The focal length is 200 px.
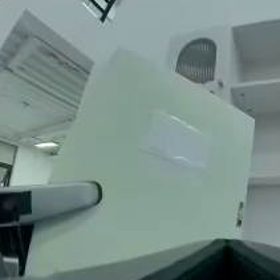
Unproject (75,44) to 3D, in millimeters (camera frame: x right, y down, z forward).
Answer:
(-626, -833, 1818)

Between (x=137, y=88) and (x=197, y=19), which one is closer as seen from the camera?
(x=137, y=88)

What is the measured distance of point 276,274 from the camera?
0.056 m

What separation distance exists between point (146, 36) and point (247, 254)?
1668mm

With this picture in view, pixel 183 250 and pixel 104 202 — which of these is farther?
pixel 104 202

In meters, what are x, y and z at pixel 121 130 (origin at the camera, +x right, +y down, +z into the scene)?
(-0.021, -0.010, 0.237)

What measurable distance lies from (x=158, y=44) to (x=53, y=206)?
1409 mm

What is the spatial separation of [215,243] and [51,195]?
0.480 feet

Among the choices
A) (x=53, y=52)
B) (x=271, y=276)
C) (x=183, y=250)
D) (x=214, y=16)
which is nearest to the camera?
(x=271, y=276)

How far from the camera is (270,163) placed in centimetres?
66.4

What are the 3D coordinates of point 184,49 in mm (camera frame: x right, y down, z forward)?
(172, -391, 814)

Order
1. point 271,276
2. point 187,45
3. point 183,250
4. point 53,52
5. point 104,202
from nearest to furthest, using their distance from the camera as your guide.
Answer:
1. point 271,276
2. point 183,250
3. point 104,202
4. point 187,45
5. point 53,52

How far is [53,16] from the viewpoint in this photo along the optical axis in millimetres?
1630

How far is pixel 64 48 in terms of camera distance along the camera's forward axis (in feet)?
6.071

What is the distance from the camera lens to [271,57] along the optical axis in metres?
0.768

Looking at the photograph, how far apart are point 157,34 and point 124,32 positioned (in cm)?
47.4

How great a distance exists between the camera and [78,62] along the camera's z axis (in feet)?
6.602

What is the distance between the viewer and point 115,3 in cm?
235.9

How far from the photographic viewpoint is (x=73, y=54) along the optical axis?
1.922 m

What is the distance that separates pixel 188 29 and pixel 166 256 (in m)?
1.424

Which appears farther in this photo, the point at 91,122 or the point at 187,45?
the point at 187,45

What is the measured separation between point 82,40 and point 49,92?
1475 millimetres

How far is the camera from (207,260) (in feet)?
0.281
